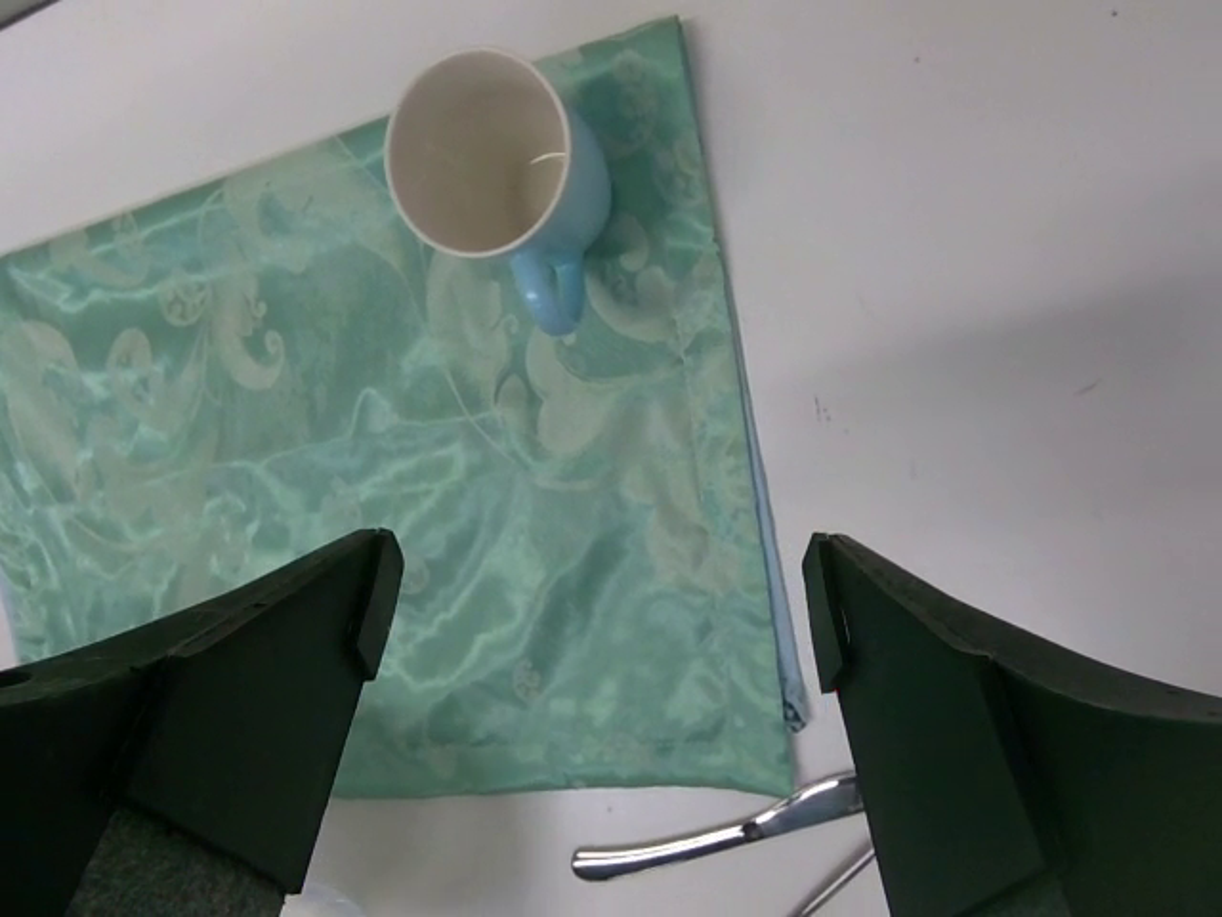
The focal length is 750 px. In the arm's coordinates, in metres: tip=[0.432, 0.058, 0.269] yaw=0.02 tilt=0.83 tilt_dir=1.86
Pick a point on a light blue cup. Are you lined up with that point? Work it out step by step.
Light blue cup: pixel (493, 167)
Going straight down, the gripper lands at: (753, 452)
Gap right in the picture ≈ -0.125 m
Gap up in the picture ≈ 0.143 m
Picture right, in the arm's axes = (cos(yaw), sin(yaw)) = (cos(0.02), sin(0.02)) = (1.000, 0.020)
Picture up, in the arm's axes = (-sin(yaw), cos(yaw)) = (-0.020, 1.000)
Move = gap right × picture right + gap up × picture up = -0.125 × (1.000, 0.020) + 0.143 × (-0.020, 1.000) = (-0.128, 0.140) m
New position = tip + move = (0.432, 0.058) + (-0.128, 0.140) = (0.304, 0.198) m
Distance to move = √((-0.128)² + 0.140²) = 0.190 m
Lined up (within 0.02 m)? 0.190 ≥ 0.02, so no
